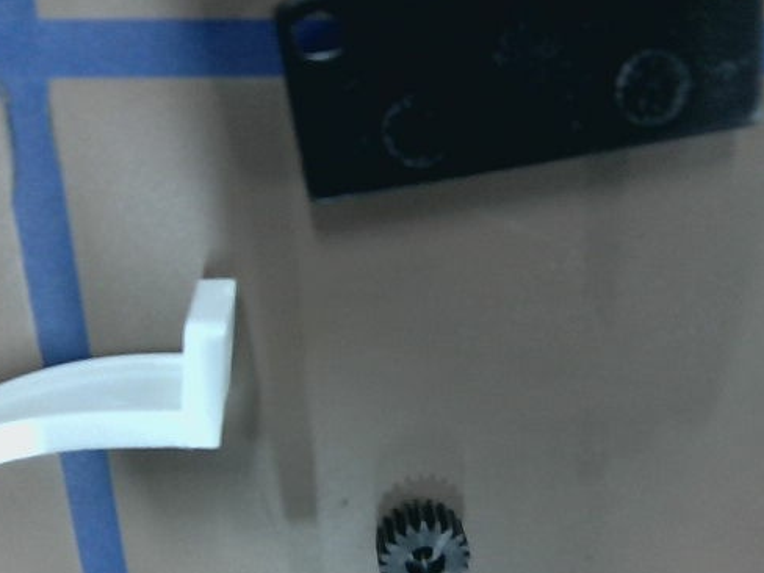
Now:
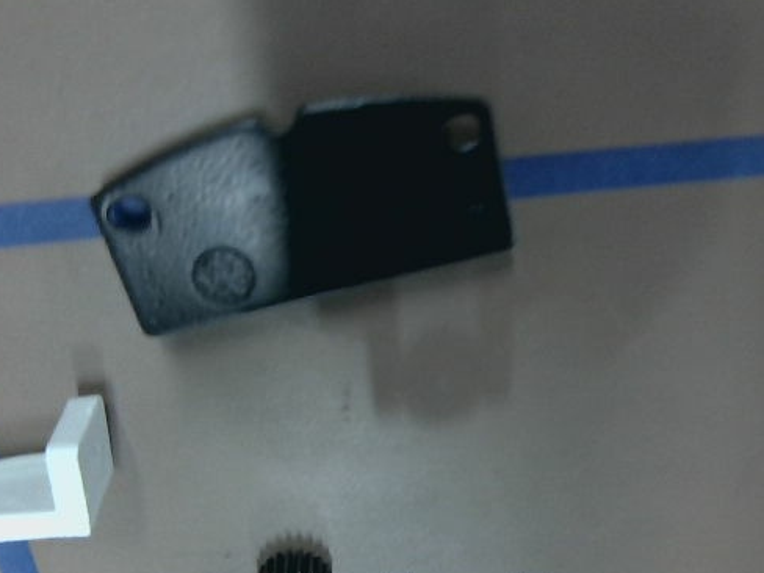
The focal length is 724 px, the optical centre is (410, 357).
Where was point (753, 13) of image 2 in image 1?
out of view
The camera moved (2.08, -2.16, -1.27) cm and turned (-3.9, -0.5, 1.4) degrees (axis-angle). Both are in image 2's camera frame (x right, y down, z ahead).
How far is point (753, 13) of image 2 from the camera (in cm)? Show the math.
Same point in image 1: out of view, so can't triangulate
Estimated depth ≈ 15.2 cm
